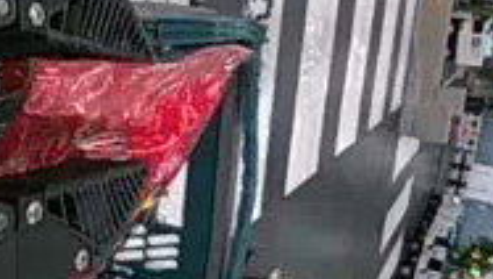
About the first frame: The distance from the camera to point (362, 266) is 597 centimetres.
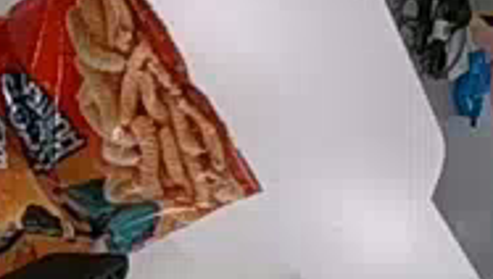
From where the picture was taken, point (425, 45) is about 228 centimetres away.
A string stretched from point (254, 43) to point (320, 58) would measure 9 centimetres.
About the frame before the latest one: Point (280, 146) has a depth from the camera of 303 centimetres.
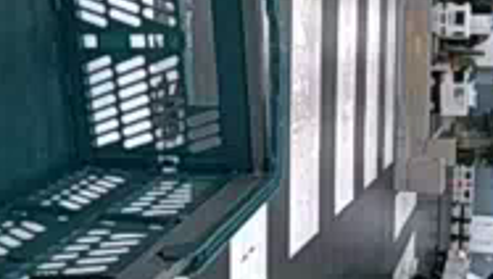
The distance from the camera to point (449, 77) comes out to 838 centimetres.
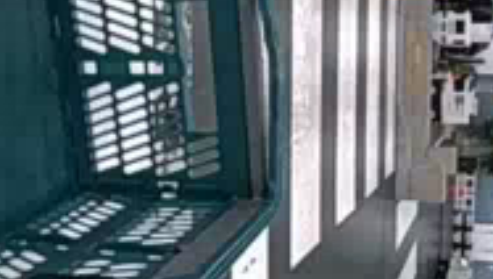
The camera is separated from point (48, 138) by 41 centimetres.
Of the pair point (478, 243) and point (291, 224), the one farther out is point (478, 243).
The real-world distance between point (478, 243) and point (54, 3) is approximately 1485 centimetres.
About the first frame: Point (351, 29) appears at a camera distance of 376 centimetres.
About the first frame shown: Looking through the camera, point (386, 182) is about 628 centimetres away.
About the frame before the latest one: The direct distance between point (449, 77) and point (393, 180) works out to 288 centimetres.
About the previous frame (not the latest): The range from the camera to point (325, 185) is 377 centimetres.
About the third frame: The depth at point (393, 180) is 632 centimetres.
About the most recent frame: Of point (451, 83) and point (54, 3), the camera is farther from point (451, 83).
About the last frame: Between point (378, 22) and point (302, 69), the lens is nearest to point (302, 69).
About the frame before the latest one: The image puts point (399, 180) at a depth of 640 centimetres.
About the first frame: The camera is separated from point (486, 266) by 1025 centimetres.
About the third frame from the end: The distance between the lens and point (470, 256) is 317 centimetres.
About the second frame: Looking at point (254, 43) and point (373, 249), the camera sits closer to point (254, 43).
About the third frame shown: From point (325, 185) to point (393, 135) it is 265 centimetres.
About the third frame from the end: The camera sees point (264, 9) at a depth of 43 centimetres.
